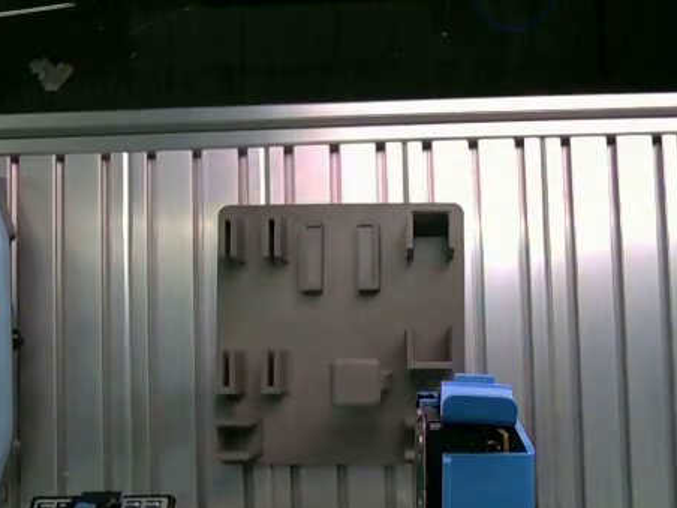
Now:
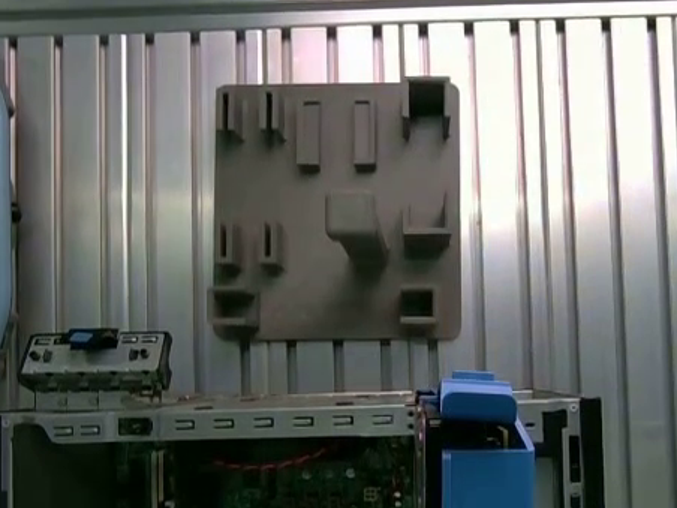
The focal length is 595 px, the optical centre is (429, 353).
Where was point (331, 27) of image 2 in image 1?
[334, 144]
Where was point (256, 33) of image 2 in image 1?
[259, 151]
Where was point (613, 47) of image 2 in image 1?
[618, 165]
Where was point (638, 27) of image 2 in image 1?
[644, 145]
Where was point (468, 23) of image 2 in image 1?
[472, 140]
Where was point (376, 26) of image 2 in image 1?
[379, 143]
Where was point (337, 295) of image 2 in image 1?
[341, 421]
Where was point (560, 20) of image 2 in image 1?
[565, 137]
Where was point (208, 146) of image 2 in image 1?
[211, 264]
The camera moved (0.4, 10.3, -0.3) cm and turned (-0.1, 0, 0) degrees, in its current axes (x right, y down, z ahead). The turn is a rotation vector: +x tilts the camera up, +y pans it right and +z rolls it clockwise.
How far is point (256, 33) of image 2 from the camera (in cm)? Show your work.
Match in image 1: (259, 151)
Lens distortion: small
With the camera's turn undone = (259, 151) rotated by (0.1, 0, 0) degrees = (259, 150)
Parallax in y = 150 - 33 = 117 px
Pixels from centre = 150 - 353 = -203 px
Depth = (focal length · move down - pixels from centre · move ahead) / parallax = (595 · 10.3 - (-203) · (-0.3)) / 117 = (6128.5 - 60.9) / 117 = 6067.6 / 117 = 51.9 cm
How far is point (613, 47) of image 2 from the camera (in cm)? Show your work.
Match in image 1: (618, 165)
Lens distortion: small
With the camera's turn undone = (618, 165) rotated by (0.1, 0, 0) degrees = (618, 164)
Parallax in y = 164 - 47 = 117 px
Pixels from centre = 164 - 353 = -189 px
Depth = (focal length · move down - pixels from centre · move ahead) / parallax = (595 · 10.3 - (-189) · (-0.3)) / 117 = (6128.5 - 56.7) / 117 = 6071.8 / 117 = 51.9 cm
